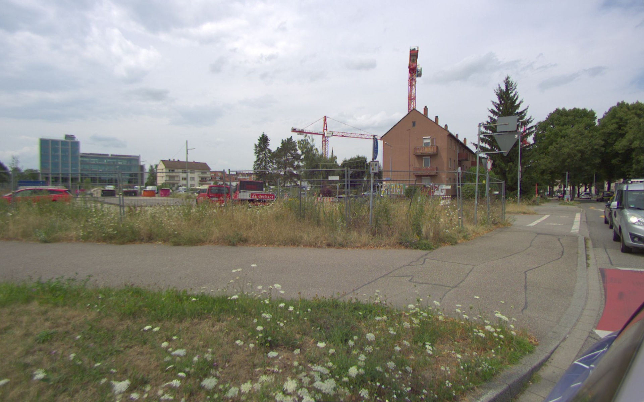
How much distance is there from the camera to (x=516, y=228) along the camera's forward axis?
11988 mm

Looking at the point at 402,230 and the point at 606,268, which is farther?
the point at 402,230

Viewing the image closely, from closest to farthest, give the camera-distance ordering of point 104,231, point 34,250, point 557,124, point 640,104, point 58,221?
point 34,250 < point 104,231 < point 58,221 < point 640,104 < point 557,124

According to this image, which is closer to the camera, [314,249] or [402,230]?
[314,249]

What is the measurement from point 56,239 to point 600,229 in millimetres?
19164

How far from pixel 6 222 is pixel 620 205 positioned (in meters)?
17.5

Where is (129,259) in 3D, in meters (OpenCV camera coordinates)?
(-3.85, 1.23, 6.80)

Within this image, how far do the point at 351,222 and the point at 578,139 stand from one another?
63.3 meters

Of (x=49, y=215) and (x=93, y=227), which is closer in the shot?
(x=93, y=227)

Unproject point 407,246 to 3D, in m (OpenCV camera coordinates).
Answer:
(2.25, 1.19, 8.32)

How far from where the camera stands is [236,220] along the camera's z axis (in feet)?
30.8

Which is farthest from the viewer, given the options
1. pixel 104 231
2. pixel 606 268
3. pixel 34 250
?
pixel 104 231

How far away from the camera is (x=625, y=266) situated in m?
6.80

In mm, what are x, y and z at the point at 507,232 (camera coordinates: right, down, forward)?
(6312, 1123, 11077)

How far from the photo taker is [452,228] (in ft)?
31.0

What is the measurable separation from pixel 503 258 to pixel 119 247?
898 cm

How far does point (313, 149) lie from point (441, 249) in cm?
6440

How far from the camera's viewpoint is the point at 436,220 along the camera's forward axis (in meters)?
9.63

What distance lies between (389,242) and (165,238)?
5915 millimetres

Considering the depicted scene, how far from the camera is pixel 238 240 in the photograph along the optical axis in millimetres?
8718

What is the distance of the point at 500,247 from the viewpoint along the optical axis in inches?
327

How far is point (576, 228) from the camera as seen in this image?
14.1 meters

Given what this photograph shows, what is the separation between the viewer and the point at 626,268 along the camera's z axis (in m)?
6.55
